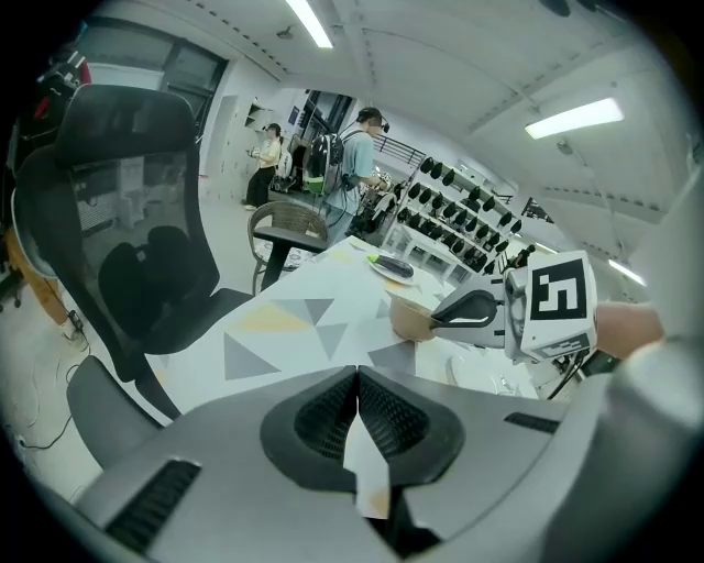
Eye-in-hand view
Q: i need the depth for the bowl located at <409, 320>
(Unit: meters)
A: 0.237 meters or so.
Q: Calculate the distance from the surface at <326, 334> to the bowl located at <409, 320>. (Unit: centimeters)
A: My estimate is 12.4 centimeters.
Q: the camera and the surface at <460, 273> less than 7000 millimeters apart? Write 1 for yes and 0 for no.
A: 1
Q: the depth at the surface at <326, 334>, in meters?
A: Looks like 0.232 meters.
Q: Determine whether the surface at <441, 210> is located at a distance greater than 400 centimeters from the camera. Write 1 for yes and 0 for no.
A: 0
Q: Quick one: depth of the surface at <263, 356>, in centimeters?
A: Maybe 16.6 centimeters.
